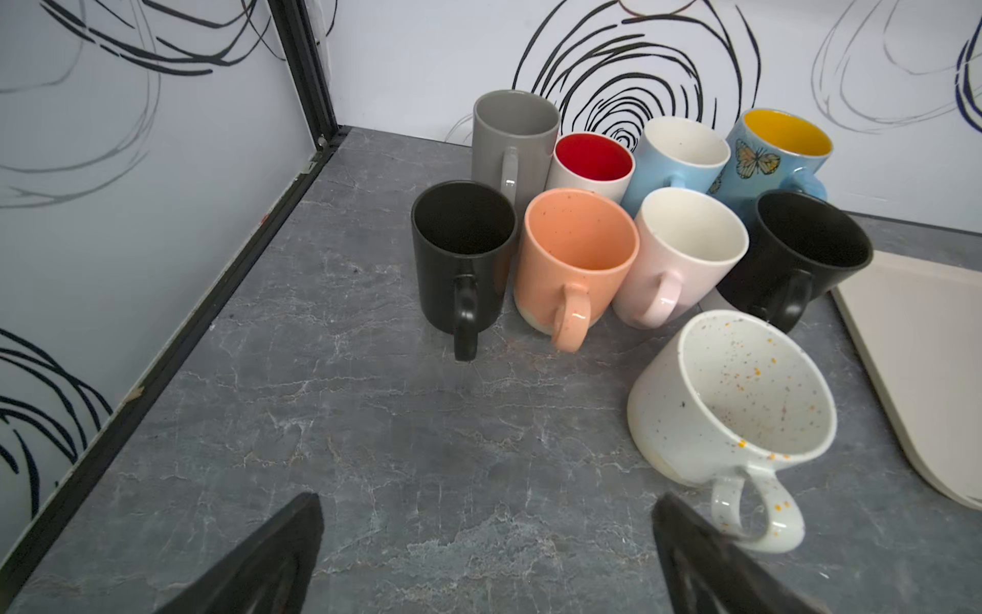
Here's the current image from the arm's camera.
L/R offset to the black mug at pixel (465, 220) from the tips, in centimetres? Measured left/right from the fingertips, the black mug at pixel (465, 220) sits 1.6 cm left.
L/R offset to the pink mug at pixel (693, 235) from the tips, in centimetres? Measured left/right from the fingertips, the pink mug at pixel (693, 235) sits 18.2 cm right.
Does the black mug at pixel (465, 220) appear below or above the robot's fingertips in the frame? In the frame, the black mug at pixel (465, 220) is above the robot's fingertips.
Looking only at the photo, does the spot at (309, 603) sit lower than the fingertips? Yes.
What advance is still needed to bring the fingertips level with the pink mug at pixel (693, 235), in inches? Moving straight along its axis, the tool tip reaches the level of the pink mug at pixel (693, 235) after 9.1 in.
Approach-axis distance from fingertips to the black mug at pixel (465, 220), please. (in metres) For the fingertips to be even with the black mug at pixel (465, 220), the arm must advance 0.240 m.
